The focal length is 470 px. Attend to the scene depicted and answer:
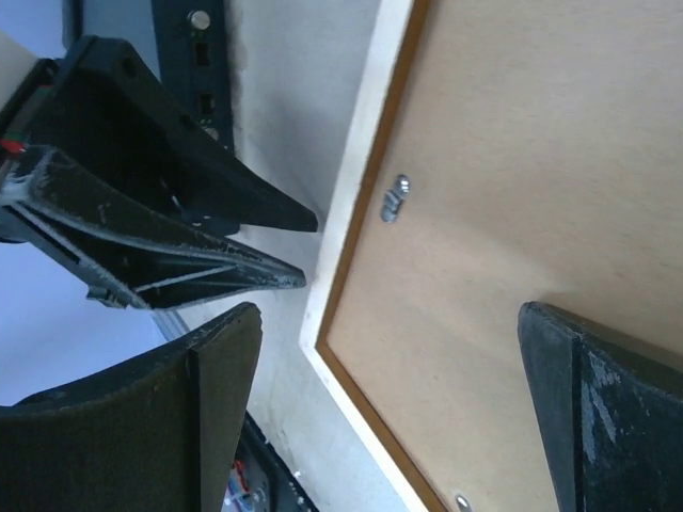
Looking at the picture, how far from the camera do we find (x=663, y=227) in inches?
4.29

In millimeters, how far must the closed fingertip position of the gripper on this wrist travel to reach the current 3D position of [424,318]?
51

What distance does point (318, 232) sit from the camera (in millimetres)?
266

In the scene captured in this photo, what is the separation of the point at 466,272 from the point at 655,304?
0.066 metres

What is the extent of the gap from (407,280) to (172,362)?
4.68 inches

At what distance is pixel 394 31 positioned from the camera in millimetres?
166

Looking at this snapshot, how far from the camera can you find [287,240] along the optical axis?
0.987ft

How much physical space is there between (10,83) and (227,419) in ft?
0.493

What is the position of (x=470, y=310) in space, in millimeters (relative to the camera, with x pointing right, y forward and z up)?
(49, 172, -21)

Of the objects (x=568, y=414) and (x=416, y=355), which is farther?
(x=416, y=355)

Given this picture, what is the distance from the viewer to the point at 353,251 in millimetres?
227

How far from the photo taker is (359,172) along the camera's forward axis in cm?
19.8

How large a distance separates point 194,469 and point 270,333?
0.870ft

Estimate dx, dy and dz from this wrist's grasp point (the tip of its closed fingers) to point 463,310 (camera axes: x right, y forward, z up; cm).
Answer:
(3.1, 2.6, -0.3)

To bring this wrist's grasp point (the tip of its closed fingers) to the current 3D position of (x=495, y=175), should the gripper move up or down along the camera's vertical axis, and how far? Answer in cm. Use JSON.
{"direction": "up", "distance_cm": 4.4}

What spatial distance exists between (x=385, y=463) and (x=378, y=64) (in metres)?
0.191

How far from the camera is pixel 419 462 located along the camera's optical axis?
227 mm

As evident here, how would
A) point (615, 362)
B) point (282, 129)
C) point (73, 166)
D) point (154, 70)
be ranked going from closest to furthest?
point (615, 362) < point (73, 166) < point (282, 129) < point (154, 70)

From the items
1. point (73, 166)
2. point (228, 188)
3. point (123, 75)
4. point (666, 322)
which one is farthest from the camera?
point (228, 188)

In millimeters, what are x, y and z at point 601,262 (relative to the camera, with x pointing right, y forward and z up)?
(74, 124, -2)

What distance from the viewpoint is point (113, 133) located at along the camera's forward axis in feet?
0.709

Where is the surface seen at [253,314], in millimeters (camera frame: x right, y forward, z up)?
(-26, 145, -18)

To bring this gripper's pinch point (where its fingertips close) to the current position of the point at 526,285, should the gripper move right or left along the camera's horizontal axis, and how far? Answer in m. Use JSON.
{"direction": "right", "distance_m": 0.045}

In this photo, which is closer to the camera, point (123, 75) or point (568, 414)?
point (568, 414)

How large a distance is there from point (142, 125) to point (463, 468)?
20.6 centimetres

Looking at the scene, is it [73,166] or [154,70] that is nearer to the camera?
[73,166]

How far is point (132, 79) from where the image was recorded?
0.203 m
